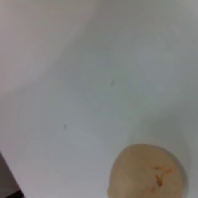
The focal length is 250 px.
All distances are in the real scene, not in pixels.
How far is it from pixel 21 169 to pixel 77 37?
16.0cm

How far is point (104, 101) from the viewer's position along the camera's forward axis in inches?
9.64

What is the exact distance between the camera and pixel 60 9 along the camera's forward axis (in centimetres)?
26.3

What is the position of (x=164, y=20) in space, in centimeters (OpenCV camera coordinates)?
(5.8, -7.0, 22.2)

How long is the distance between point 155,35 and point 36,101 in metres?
0.143

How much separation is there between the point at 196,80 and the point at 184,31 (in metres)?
0.043

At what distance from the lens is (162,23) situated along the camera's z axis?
222mm

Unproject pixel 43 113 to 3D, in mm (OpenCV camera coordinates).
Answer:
(-60, 15, 272)

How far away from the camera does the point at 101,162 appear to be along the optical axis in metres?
0.246

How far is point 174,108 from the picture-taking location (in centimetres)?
21.9

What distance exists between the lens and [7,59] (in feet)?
0.952

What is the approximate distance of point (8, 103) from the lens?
29.1cm

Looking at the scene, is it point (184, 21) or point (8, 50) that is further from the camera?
point (8, 50)

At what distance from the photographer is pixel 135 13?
0.760 ft

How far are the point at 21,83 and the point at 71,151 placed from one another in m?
0.096
